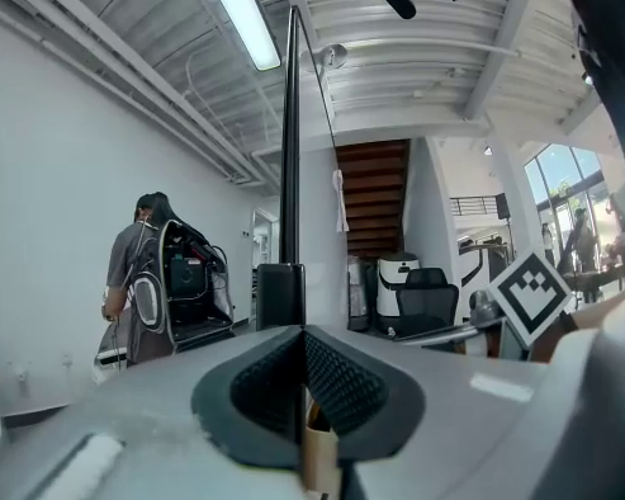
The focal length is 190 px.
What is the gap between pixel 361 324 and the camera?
2.482m

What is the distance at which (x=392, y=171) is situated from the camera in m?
2.523

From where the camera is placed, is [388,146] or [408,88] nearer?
[408,88]

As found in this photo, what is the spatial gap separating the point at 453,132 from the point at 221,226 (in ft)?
10.938

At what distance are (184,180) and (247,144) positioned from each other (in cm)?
99.6

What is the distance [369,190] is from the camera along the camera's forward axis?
9.261 feet

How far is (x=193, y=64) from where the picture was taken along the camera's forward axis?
1.045 meters

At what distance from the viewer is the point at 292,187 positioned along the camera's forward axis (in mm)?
167

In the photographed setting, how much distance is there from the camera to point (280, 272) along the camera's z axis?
0.134 meters

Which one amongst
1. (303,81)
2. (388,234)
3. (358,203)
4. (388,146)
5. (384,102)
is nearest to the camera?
(303,81)

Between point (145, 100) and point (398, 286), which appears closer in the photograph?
point (145, 100)

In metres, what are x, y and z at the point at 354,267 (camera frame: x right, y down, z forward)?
(0.583, 0.243, 2.664)

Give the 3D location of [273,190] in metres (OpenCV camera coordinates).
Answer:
(-0.759, -1.145, 3.532)

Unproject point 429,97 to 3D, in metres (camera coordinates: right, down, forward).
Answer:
(1.316, -1.599, 1.528)

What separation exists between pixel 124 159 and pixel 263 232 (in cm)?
302.0

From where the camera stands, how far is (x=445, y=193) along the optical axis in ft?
5.897

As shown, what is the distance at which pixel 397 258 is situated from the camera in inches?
98.76

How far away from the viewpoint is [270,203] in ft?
13.237

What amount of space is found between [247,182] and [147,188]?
1626 millimetres

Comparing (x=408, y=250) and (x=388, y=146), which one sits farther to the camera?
(x=408, y=250)

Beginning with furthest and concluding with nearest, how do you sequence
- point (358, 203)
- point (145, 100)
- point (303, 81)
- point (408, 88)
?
1. point (358, 203)
2. point (408, 88)
3. point (145, 100)
4. point (303, 81)

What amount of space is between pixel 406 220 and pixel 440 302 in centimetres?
201.6

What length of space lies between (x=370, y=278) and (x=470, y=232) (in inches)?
202.81
